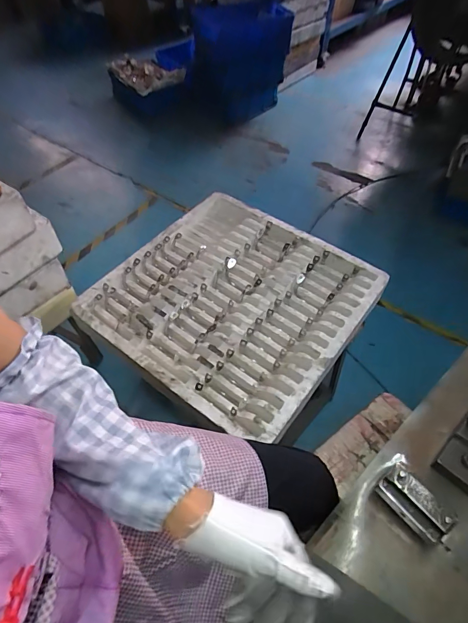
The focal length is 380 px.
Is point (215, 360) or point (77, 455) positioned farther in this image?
point (215, 360)

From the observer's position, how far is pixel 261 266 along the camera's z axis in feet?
3.27

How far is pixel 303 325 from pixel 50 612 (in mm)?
684

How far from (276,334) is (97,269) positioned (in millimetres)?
1165

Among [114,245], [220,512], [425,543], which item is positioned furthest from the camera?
[114,245]

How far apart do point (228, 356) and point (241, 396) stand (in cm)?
8.7

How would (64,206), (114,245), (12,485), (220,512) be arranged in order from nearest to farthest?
(12,485)
(220,512)
(114,245)
(64,206)

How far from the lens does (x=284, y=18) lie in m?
2.25

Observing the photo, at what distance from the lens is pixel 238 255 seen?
98.1 centimetres

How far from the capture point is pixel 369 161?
7.883 ft

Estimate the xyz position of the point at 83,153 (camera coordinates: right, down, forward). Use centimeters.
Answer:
(-93.7, -98.5, 238.4)

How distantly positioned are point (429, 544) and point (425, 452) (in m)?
0.10

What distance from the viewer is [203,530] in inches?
12.16

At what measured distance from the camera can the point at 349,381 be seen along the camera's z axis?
1.40 m

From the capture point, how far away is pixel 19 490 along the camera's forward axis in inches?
10.55

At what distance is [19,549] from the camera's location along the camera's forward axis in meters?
0.27

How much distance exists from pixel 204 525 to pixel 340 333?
60.9 cm

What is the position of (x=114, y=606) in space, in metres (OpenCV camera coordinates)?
(-0.114, 0.280, 0.364)

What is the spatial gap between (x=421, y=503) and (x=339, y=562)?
0.341ft

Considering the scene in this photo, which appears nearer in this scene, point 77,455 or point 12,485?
point 12,485

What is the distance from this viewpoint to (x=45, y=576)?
0.31m

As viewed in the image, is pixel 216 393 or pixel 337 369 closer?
pixel 216 393

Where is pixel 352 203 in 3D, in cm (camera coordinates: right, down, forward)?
(65.8, -60.1, 213.6)
